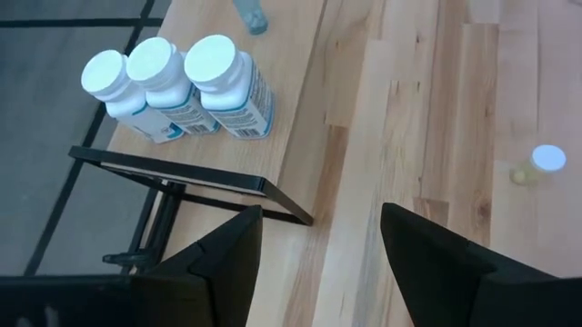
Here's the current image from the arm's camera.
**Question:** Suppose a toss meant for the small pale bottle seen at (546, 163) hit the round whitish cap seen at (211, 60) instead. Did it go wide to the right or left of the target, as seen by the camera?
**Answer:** left

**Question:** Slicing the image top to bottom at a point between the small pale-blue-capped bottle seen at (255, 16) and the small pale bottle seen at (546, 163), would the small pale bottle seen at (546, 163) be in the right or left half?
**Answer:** right

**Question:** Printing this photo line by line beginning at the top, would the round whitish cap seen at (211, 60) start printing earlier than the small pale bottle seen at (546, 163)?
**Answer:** yes

